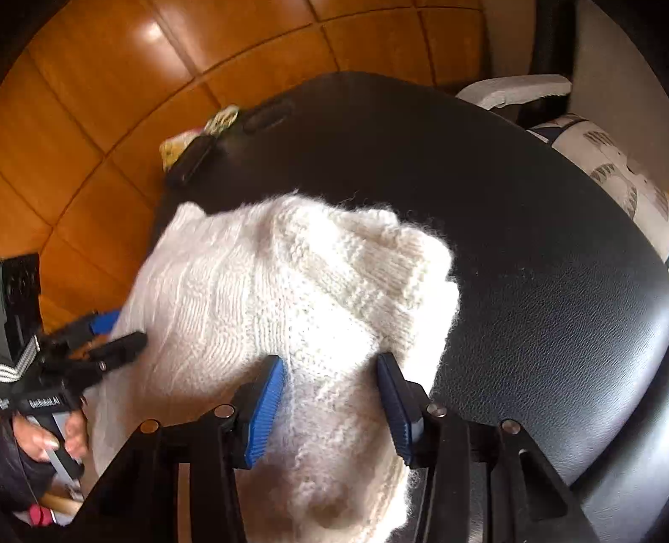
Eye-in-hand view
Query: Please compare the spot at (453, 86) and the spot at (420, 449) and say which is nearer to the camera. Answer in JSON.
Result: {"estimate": "spot at (420, 449)"}
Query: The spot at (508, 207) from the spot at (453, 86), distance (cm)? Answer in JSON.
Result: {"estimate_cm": 94.2}
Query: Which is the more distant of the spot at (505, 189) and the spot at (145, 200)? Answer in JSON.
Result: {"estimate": "spot at (145, 200)"}
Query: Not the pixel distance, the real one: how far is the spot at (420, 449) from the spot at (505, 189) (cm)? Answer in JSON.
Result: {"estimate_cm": 25.0}
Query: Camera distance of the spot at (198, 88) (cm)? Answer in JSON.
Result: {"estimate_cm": 48.6}
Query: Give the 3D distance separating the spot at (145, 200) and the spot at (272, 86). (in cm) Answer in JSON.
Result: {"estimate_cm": 48.8}
